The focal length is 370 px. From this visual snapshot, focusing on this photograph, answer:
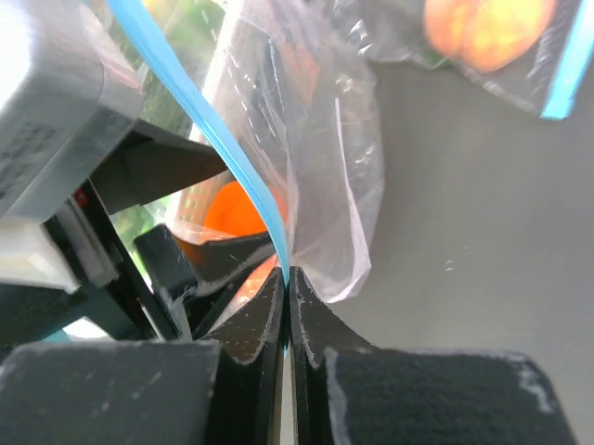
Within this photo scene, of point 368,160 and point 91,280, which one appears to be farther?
point 368,160

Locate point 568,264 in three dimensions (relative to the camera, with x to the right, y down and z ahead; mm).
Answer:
(178, 26, 235)

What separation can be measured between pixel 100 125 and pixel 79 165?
12 millimetres

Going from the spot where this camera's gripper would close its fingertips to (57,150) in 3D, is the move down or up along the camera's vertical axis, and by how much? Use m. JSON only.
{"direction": "up", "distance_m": 0.035}

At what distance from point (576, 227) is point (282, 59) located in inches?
9.73

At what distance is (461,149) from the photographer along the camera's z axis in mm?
261

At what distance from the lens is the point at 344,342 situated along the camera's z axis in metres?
0.081

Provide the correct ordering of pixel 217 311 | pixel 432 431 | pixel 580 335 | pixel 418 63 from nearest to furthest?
pixel 432 431 < pixel 217 311 < pixel 580 335 < pixel 418 63

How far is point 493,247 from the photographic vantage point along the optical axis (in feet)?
0.824

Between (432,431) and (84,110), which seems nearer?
(432,431)

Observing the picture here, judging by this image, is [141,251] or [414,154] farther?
[414,154]

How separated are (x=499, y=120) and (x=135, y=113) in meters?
0.255

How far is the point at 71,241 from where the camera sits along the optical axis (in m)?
0.103

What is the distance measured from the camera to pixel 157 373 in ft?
0.105

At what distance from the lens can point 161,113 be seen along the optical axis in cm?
30.1

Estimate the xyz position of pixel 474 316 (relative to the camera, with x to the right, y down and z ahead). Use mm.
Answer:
(125, 64, 253)

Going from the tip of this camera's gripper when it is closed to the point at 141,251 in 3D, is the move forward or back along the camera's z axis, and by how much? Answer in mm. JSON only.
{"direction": "back", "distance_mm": 47}

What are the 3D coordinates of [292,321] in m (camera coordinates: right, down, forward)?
(-0.001, 0.025, 0.095)

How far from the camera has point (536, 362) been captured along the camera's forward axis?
0.239 m

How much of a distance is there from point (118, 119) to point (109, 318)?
8.4 cm

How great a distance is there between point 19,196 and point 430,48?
0.267m

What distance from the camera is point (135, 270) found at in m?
0.143

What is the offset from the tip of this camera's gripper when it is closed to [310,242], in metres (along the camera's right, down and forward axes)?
(0.015, -0.007, 0.147)

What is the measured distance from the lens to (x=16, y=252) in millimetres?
85

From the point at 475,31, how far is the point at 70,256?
24.1cm

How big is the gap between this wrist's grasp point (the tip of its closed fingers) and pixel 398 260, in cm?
14.8

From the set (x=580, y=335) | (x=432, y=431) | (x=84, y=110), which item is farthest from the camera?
(x=580, y=335)
